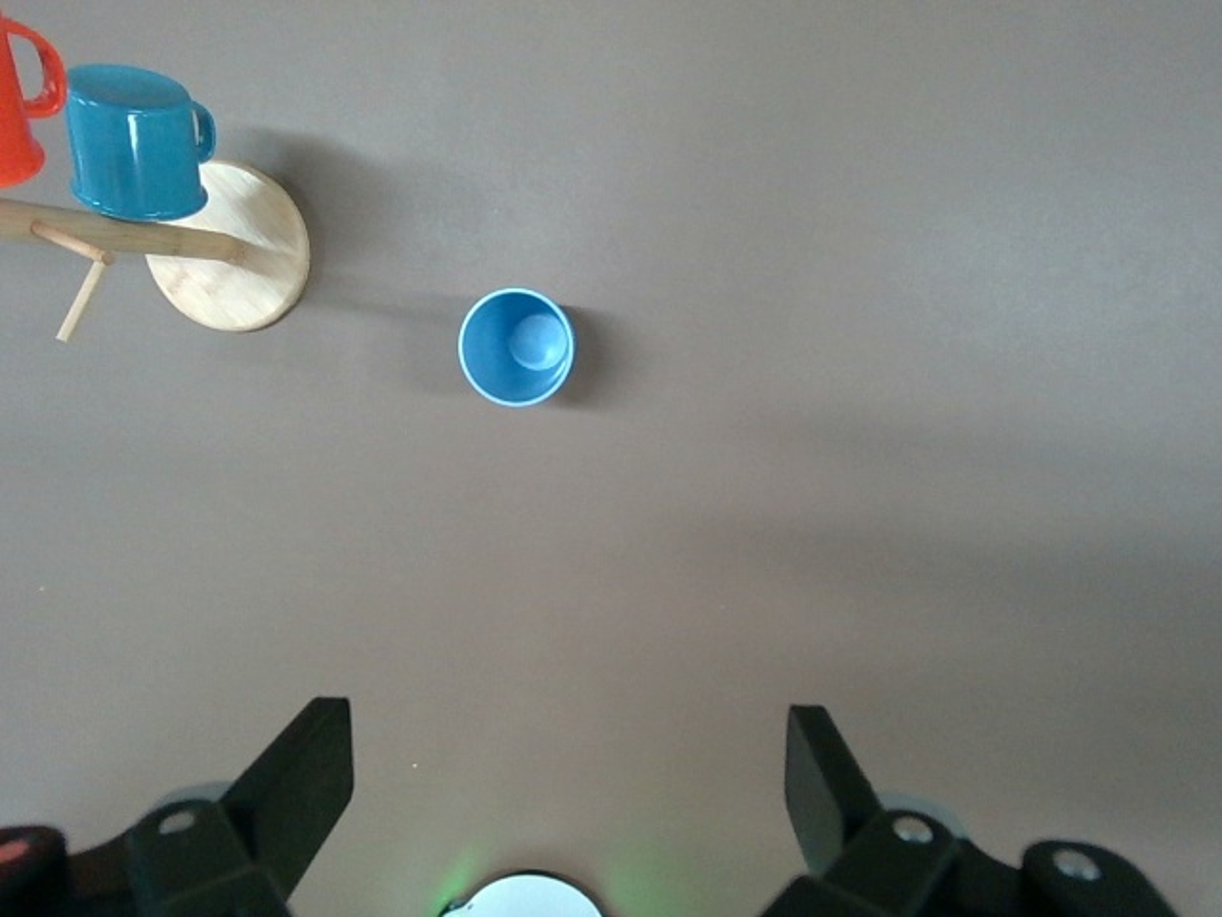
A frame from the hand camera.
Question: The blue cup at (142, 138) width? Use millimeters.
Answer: 85 millimeters

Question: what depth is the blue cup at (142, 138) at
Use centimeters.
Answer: 43.4 centimeters

